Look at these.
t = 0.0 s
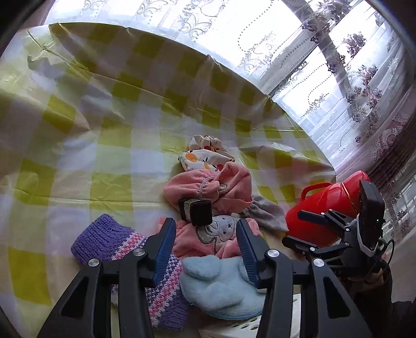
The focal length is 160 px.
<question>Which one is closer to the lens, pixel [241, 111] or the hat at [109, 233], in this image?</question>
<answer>hat at [109, 233]</answer>
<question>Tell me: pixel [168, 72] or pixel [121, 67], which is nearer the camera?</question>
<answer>pixel [121, 67]</answer>
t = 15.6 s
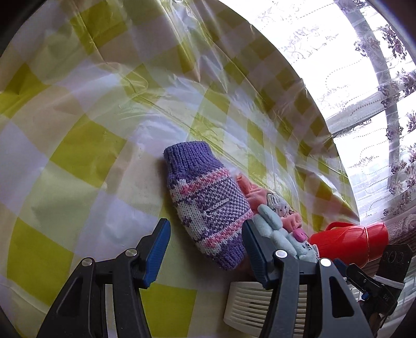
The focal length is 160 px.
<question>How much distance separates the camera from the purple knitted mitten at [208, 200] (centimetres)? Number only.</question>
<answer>14.1</answer>
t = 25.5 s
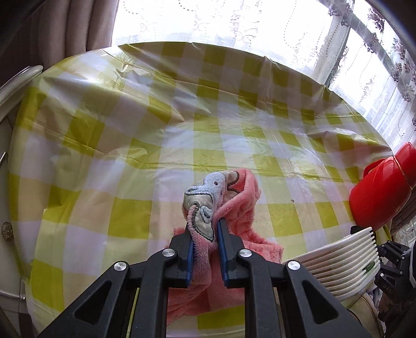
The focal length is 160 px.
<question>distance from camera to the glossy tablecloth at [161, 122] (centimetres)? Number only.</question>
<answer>28.6</answer>
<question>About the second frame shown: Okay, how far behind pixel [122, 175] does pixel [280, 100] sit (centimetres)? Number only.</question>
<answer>24.5</answer>
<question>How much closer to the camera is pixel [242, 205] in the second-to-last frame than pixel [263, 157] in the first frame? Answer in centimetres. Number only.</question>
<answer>28.0</answer>
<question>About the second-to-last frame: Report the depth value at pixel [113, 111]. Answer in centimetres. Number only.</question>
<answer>13.5</answer>
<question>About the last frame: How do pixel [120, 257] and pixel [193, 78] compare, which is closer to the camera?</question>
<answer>pixel [120, 257]</answer>
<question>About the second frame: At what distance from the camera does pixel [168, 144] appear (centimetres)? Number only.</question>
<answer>16.9</answer>
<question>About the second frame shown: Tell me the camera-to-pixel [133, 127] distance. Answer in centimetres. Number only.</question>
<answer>14.7</answer>
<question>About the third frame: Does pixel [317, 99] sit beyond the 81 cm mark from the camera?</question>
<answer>No.</answer>
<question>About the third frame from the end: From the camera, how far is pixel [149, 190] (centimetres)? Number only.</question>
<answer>21.1</answer>
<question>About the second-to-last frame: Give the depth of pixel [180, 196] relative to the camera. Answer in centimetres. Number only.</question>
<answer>13.9</answer>
